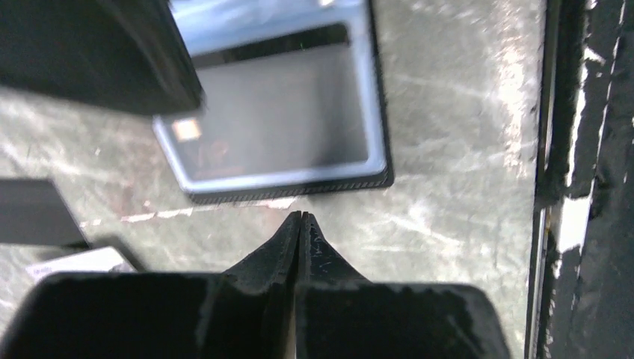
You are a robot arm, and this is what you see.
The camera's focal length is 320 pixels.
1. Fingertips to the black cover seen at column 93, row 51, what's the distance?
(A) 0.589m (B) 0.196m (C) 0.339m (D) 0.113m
D
